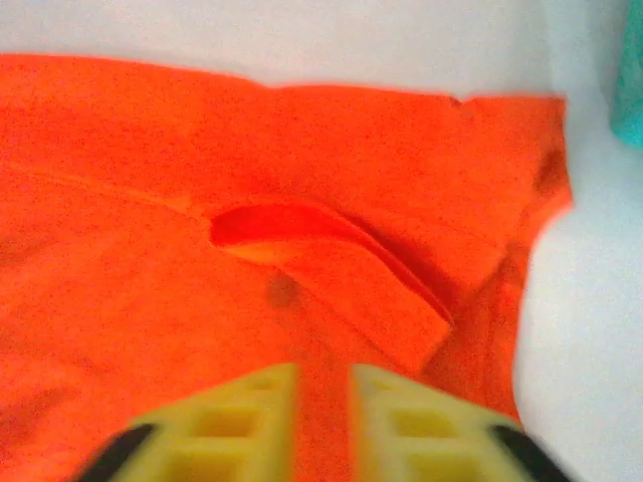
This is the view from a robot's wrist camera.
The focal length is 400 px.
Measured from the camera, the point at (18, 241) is 11.0 inches away.
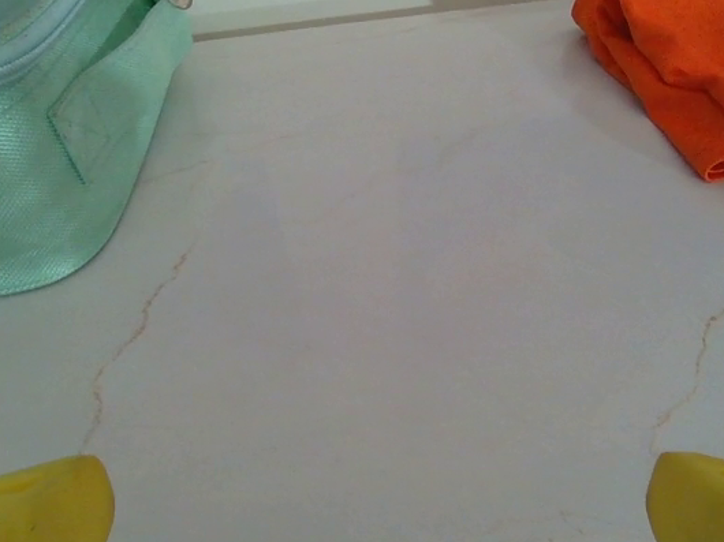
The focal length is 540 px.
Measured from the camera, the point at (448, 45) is 13.9 inches away.
